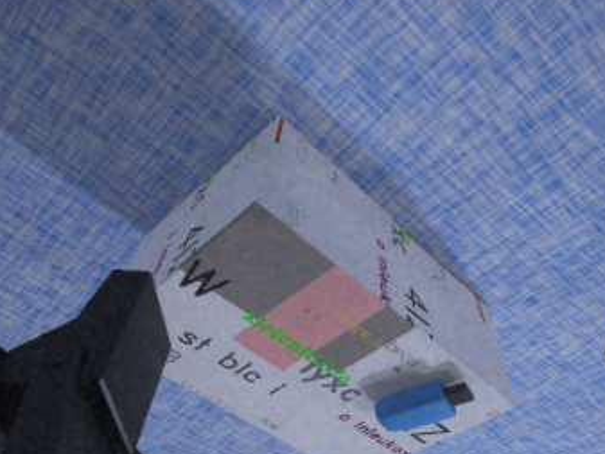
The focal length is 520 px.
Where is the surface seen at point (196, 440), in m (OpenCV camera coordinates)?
(-0.054, 0.110, 0.277)

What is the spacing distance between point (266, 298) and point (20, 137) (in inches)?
3.85

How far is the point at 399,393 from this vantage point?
159 mm

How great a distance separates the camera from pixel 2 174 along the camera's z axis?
0.180m

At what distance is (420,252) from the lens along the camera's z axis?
180 mm

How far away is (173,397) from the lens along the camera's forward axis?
254 millimetres

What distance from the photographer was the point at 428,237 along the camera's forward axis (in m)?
0.184

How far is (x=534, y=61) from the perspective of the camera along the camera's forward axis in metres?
0.142

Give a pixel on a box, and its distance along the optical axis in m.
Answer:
(315,307), 0.141 m

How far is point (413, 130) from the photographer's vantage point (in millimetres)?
158

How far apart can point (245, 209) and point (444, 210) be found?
8.2 centimetres

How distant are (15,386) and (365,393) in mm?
103

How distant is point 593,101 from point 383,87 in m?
0.063

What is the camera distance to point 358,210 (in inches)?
6.33

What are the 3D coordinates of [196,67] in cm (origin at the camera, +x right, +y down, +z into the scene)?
(-3.1, -4.6, 15.1)

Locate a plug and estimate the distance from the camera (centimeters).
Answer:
[420, 404], 15.4 centimeters
